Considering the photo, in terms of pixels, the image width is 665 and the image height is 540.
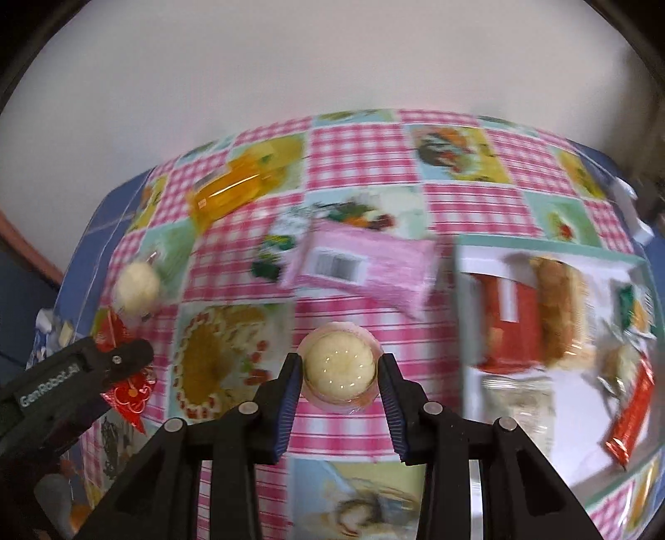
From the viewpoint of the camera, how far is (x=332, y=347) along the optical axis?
10.5 centimetres

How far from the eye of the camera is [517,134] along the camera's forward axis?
263 mm

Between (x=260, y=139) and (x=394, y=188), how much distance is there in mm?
221

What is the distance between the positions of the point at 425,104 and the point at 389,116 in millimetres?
70

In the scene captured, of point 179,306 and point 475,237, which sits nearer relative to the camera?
point 475,237

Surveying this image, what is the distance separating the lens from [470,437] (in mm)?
59

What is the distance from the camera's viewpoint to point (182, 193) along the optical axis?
12.23 inches

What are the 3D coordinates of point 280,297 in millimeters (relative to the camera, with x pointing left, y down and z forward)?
(48, 4, 211)

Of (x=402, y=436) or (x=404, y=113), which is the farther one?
(x=404, y=113)

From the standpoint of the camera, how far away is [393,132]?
0.28m

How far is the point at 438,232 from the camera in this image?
0.22 metres

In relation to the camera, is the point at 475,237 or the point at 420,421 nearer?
the point at 420,421

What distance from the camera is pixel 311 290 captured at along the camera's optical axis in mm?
210

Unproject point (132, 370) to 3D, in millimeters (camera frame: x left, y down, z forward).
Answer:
(122, 46, 111)

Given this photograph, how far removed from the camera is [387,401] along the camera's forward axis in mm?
90

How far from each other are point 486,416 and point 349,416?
0.10 meters

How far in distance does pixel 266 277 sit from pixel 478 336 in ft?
0.58
